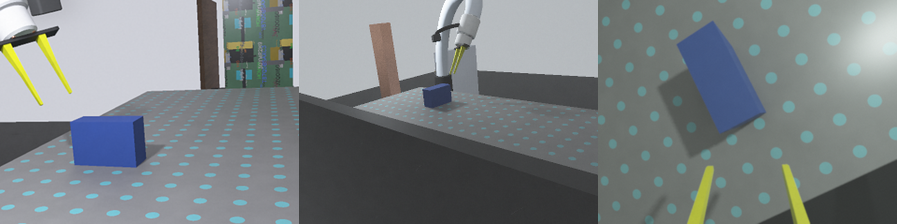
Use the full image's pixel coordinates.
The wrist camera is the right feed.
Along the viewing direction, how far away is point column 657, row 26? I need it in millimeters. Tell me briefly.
240 millimetres from the camera.
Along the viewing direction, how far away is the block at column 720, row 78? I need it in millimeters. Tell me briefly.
155 millimetres from the camera.
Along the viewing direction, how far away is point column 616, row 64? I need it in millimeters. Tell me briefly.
254 millimetres from the camera.
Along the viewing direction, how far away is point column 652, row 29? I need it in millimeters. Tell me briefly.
242 millimetres from the camera.
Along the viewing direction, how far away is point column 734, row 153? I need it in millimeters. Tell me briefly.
219 millimetres from the camera.
